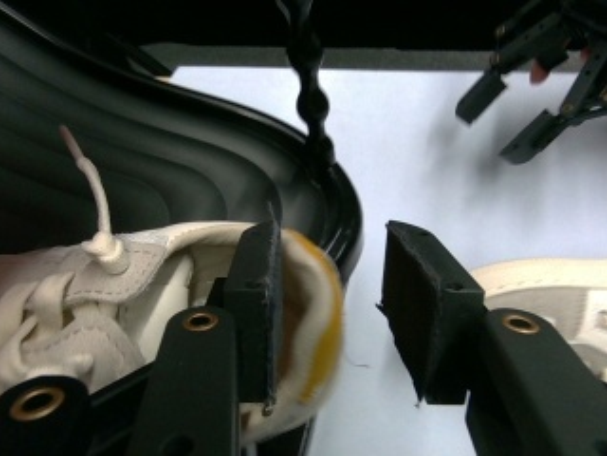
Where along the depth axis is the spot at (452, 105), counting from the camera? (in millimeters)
403 millimeters
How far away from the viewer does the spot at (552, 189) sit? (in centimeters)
33.1 centimeters
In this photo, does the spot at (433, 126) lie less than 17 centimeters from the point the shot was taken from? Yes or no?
no
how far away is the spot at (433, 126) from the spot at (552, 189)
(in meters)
0.117 meters
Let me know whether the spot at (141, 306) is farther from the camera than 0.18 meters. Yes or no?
no
